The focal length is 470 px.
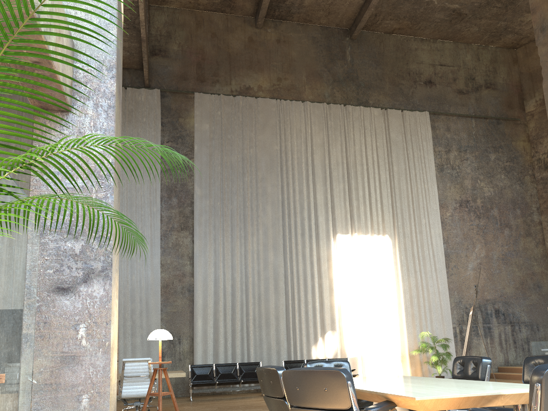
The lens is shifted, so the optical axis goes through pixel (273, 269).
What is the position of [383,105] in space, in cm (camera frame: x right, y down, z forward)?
(359, -537, 1542)

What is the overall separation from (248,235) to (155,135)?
3.88 meters

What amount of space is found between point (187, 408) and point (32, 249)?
47.1m

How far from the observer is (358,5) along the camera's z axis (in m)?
14.6

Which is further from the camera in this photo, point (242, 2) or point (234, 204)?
point (242, 2)

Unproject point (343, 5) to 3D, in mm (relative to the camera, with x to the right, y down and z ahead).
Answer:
(2167, -8192, 14593)

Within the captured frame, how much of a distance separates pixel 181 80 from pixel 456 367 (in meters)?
12.1

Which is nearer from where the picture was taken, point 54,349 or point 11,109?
point 54,349

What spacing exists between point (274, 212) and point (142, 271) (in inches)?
161

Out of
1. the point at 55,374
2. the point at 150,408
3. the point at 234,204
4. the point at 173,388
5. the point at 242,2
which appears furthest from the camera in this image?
the point at 242,2

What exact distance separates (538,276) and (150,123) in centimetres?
1320

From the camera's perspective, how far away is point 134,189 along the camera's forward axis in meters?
12.9

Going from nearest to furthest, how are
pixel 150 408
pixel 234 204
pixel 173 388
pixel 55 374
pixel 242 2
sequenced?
pixel 55 374
pixel 150 408
pixel 173 388
pixel 234 204
pixel 242 2

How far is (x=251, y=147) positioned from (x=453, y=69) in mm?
8027

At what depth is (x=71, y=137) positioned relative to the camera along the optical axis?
4.39 m

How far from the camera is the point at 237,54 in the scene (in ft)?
47.8

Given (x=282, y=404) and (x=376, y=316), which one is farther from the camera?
(x=376, y=316)

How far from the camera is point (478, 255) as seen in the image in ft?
49.8

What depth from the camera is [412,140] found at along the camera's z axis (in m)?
15.2

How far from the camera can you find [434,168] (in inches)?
600

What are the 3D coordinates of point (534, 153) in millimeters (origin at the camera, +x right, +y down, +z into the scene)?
(9057, -4001, 16326)

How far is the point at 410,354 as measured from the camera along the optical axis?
13.9 m

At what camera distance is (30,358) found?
46.5m
